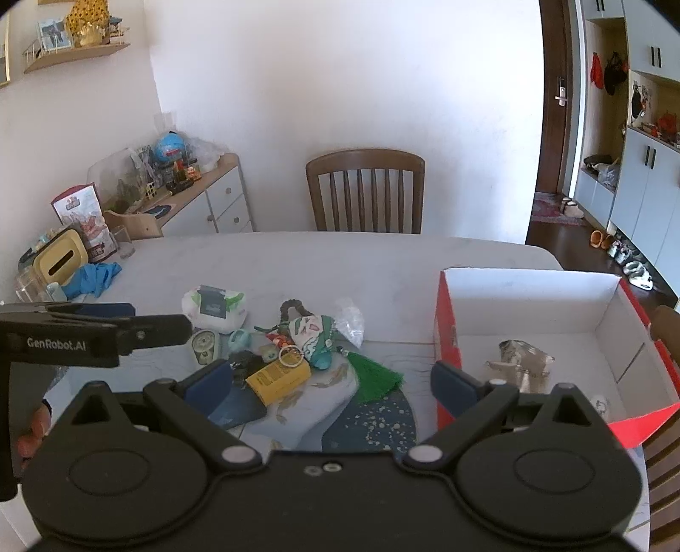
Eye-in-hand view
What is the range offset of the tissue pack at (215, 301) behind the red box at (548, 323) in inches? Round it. 3 in.
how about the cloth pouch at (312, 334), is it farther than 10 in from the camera Yep.
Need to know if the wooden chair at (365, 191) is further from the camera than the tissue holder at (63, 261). Yep.
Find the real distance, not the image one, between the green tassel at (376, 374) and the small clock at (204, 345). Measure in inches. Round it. 10 in.
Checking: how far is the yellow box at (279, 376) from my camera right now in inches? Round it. 14 in.
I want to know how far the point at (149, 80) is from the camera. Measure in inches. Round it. 40 in.
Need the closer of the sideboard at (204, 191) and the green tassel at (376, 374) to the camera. The green tassel.
